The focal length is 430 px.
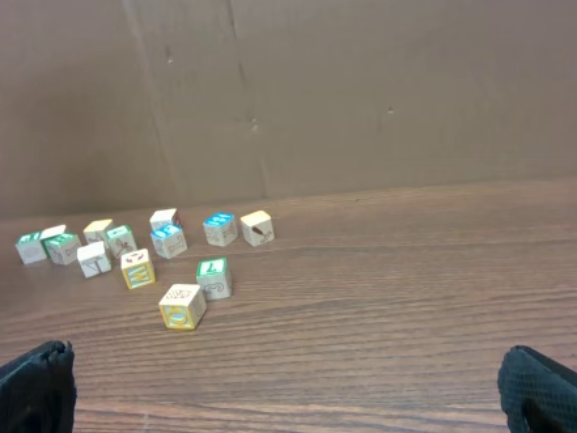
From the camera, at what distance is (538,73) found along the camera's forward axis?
20.52 inches

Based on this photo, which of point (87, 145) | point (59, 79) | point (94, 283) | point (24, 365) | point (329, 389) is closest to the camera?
point (24, 365)

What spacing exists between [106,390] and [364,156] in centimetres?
42.8

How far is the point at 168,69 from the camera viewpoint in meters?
0.59

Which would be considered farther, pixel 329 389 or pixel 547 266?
pixel 547 266

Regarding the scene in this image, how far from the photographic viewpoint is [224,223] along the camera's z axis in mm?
531

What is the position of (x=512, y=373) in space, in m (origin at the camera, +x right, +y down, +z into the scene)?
(0.048, 0.034, 0.090)

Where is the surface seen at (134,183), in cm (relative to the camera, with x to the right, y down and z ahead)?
(-25.0, -5.3, 69.1)

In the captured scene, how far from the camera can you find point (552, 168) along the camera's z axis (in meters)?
0.57

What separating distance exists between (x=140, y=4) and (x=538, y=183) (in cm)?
58.3

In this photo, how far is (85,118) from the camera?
65.4 centimetres

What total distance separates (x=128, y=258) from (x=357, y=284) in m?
0.26

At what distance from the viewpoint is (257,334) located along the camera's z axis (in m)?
0.39

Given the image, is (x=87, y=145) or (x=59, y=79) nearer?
(x=59, y=79)

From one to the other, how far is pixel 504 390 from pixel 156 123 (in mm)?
619

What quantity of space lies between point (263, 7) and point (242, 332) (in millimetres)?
402

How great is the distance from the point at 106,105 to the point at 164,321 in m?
0.38

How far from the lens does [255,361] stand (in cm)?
35.5

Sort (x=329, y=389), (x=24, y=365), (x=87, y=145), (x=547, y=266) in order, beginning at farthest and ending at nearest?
(x=87, y=145) → (x=547, y=266) → (x=329, y=389) → (x=24, y=365)

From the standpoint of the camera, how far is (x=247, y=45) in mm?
562

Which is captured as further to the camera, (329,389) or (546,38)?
(546,38)

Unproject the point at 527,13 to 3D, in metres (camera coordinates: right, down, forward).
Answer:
(0.287, -0.243, 0.494)

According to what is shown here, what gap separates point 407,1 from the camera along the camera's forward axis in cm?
51.0
